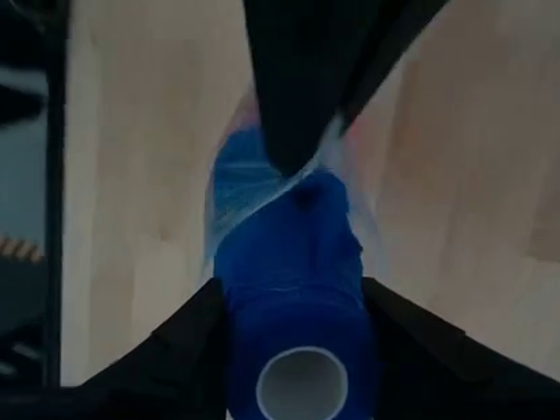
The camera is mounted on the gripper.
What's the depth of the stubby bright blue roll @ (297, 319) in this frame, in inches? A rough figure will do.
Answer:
3 inches
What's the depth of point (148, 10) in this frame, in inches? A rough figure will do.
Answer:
12 inches
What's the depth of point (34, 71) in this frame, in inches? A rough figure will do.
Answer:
13 inches
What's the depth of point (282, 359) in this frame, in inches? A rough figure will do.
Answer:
3 inches
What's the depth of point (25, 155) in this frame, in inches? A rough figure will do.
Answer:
14 inches
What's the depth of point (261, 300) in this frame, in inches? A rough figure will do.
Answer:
3 inches
